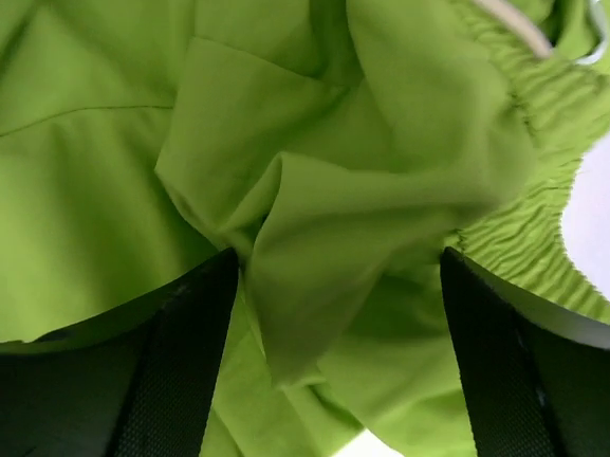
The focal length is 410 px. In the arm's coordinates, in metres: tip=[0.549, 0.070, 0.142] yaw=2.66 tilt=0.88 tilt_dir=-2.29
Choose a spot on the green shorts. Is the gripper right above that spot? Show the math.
Green shorts: at (317, 224)
Spot straight below the gripper: (336, 255)
Gap right in the picture ≈ -0.014 m
Gap up in the picture ≈ 0.014 m
Picture right, in the arm's axes = (cos(yaw), sin(yaw)) = (cos(2.66), sin(2.66)) = (-0.886, 0.463)
Picture up, in the arm's axes = (-sin(yaw), cos(yaw)) = (-0.463, -0.886)
Move = gap right × picture right + gap up × picture up = -0.014 × (-0.886, 0.463) + 0.014 × (-0.463, -0.886) = (0.006, -0.019) m
Target = tip + move = (0.549, 0.070) + (0.006, -0.019) = (0.555, 0.051) m
Length of the move = √(0.006² + (-0.019)²) = 0.01992 m
Lined up (within 0.02 m)? 0.01992 < 0.02, so yes
